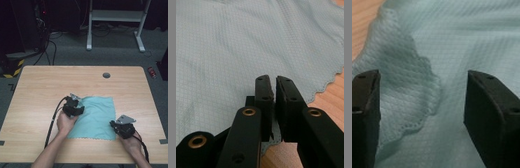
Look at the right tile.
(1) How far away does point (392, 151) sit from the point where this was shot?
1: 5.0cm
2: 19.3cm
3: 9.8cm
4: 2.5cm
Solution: 3
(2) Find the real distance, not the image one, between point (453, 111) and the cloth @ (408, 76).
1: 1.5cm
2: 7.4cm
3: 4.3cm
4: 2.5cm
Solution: 4
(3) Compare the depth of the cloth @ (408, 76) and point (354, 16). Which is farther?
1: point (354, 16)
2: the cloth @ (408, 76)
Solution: 1
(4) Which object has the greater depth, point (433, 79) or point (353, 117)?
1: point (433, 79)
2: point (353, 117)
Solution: 1
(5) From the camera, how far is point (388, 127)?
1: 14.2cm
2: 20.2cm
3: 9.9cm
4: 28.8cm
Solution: 3
